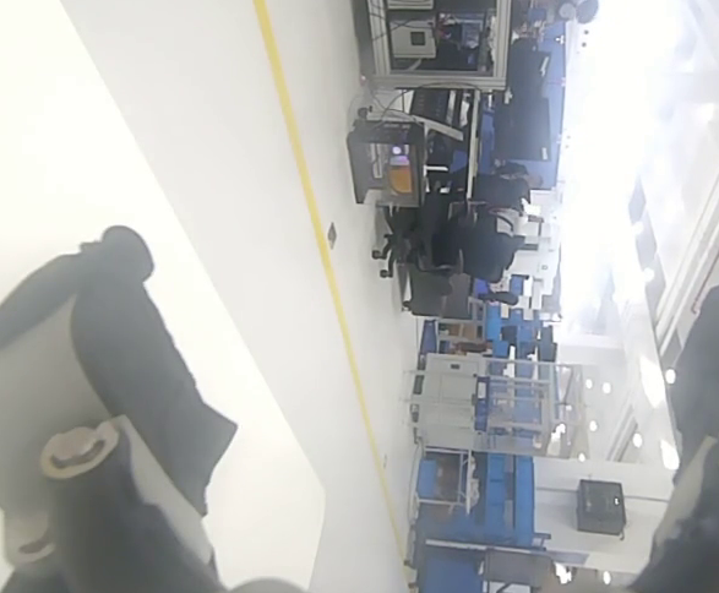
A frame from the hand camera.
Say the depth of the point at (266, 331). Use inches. 91.1 inches.
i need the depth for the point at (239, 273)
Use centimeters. 206.0 centimeters.
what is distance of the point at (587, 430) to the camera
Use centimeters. 694.7 centimeters.
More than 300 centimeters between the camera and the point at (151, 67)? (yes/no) No.
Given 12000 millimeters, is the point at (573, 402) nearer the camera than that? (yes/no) Yes.
